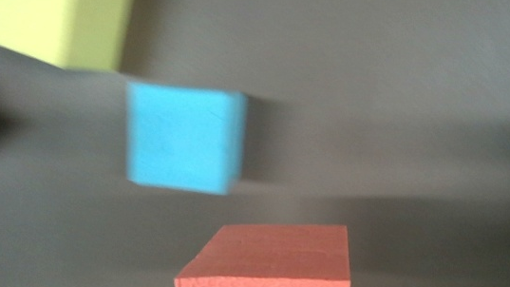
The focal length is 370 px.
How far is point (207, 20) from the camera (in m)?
0.261
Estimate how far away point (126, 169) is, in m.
0.292
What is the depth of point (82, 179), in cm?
29.5
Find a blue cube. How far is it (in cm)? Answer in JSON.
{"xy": [185, 138], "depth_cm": 22.6}
